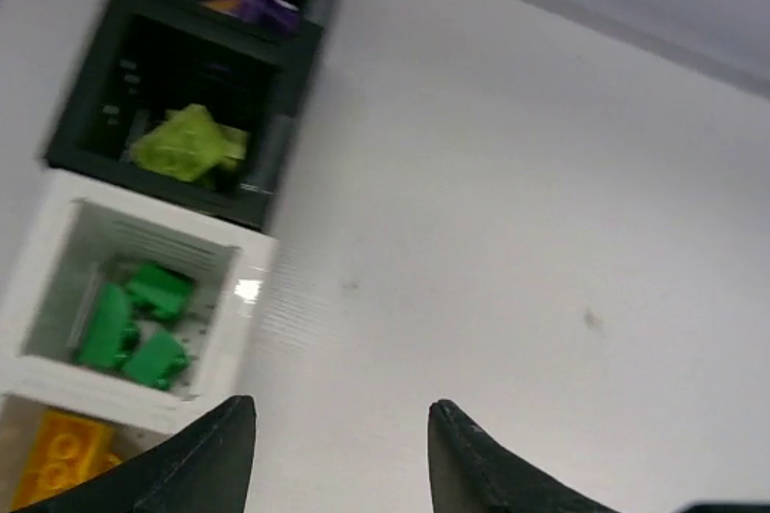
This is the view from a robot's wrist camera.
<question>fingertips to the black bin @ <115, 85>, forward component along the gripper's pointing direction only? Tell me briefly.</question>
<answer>Roughly 19.9 cm.</answer>
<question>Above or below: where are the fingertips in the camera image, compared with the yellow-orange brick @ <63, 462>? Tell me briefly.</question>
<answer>In the camera image, the fingertips are above the yellow-orange brick @ <63, 462>.</answer>
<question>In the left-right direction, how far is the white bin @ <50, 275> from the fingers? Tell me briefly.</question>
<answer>Estimate: 13.3 cm to the left.</answer>
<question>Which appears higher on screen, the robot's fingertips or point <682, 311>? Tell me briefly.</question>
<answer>In the image, point <682, 311> appears higher than the robot's fingertips.</answer>
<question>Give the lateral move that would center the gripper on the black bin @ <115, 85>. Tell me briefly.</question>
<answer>11.8 cm to the left or so.</answer>
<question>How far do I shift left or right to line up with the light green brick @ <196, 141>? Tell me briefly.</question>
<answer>Approximately 8.9 cm to the left.</answer>
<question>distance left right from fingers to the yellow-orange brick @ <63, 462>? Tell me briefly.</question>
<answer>Roughly 15.2 cm to the left.</answer>
